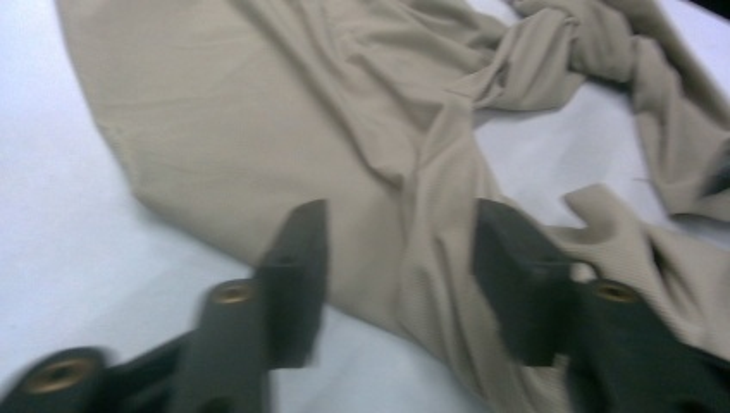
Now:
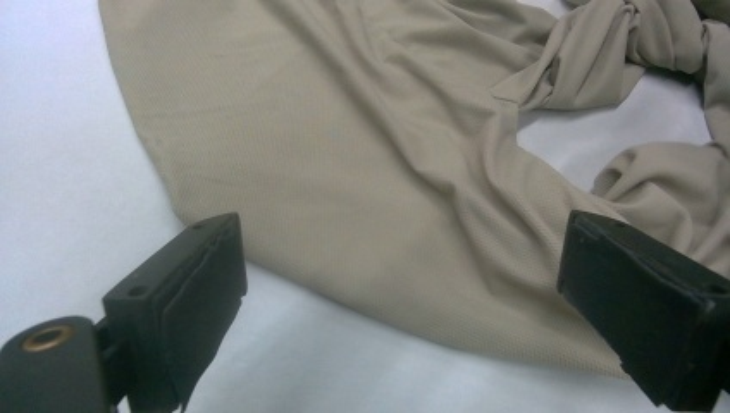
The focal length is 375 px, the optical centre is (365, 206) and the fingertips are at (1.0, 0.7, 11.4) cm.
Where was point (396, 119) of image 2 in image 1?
[356, 116]
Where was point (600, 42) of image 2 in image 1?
[545, 50]
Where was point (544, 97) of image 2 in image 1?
[496, 97]
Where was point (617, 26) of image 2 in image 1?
[560, 36]
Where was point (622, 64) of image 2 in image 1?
[564, 71]
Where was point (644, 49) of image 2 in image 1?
[584, 58]
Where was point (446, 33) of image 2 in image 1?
[406, 35]
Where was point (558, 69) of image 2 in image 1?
[508, 73]
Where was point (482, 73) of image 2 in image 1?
[438, 73]
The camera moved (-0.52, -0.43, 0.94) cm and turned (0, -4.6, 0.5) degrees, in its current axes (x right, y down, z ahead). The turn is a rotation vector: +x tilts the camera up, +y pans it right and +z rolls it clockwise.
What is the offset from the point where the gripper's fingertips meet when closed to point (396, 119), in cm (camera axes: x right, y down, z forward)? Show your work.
Match in image 1: (356, 116)
Lens distortion: small
Without the rotation = (356, 116) rotated by (0, 4.6, -0.5) degrees = (385, 116)
Shift in x = 385 - 396 = -11 px
Pixels from centre = 385 - 365 = 20 px
Depth = (focal length × move right - pixels from centre × move ahead) / shift = (375 × (-0.52) - 20 × 0.94) / (-11) = (-195 - 18.8) / (-11) = -213.8 / (-11) = 19.4 cm
Right of the camera = (x - centre x) × depth / focal length = (396 - 365) × 19.4 / 375 = 1.6 cm
Down from the camera = (y - centre y) × depth / focal length = (119 - 206) × 19.4 / 375 = -4.5 cm
From the fingertips = (right, down, depth) - fingertips = (1.6, -4.5, 19.4) - (1.0, 0.7, 11.4) = (0.6, -5.2, 8.0) cm
Between the fingers? no
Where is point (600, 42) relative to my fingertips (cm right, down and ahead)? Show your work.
Match in image 1: (545, 50)
Lens distortion: small
Without the rotation = (545, 50) rotated by (0, 4.6, -0.5) degrees = (582, 41)
Shift in x = 582 - 600 = -18 px
Pixels from centre = 582 - 365 = 217 px
Depth = (focal length × move right - pixels from centre × move ahead) / shift = (375 × (-0.52) - 217 × 0.94) / (-18) = (-195 - 203.98) / (-18) = -398.98 / (-18) = 22.2 cm
Right of the camera ≈ 14.1 cm
Down from the camera ≈ -9.9 cm
From the fingertips = (right, down, depth) - fingertips = (14.1, -9.9, 22.2) - (1.0, 0.7, 11.4) = (13.1, -10.6, 10.8) cm
Between the fingers? no
